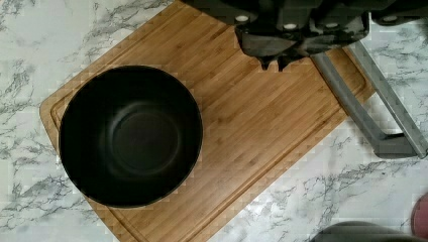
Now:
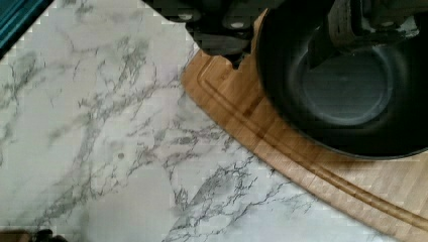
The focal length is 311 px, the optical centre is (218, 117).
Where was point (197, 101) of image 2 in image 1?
[45, 125]
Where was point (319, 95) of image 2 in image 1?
[126, 146]
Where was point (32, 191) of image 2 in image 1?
out of view
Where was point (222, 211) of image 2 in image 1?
[40, 206]
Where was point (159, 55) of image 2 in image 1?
[39, 81]
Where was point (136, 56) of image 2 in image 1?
[23, 77]
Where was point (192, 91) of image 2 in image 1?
[44, 117]
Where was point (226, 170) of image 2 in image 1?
[53, 179]
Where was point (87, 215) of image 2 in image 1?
out of view
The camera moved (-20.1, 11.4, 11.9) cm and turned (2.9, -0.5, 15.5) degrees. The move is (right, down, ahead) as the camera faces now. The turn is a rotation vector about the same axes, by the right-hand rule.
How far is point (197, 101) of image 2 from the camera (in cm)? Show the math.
Same point in image 1: (45, 125)
Lens distortion: small
Corrected for the turn = (45, 125) rotated by (-2.9, 0.5, -15.5) degrees = (58, 186)
Disparity in x = 58 - 197 = -139 px
Pixels from centre = 58 - 218 = -160 px
Depth = (focal length * move right - pixels from centre * move ahead) / disparity = (311 * (-20.1) - (-160) * 11.9) / (-139) = (-6251.1 - (-1904)) / (-139) = -4347.1 / (-139) = 31.3 cm
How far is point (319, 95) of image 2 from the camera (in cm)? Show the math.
Same point in image 1: (126, 146)
Lens distortion: small
Corrected for the turn = (126, 146) rotated by (-2.9, 0.5, -15.5) degrees = (141, 185)
Disparity in x = 141 - 319 = -178 px
Pixels from centre = 141 - 218 = -77 px
Depth = (focal length * move right - pixels from centre * move ahead) / disparity = (311 * (-20.1) - (-77) * 11.9) / (-178) = (-6251.1 - (-916.3)) / (-178) = -5334.8 / (-178) = 30.0 cm
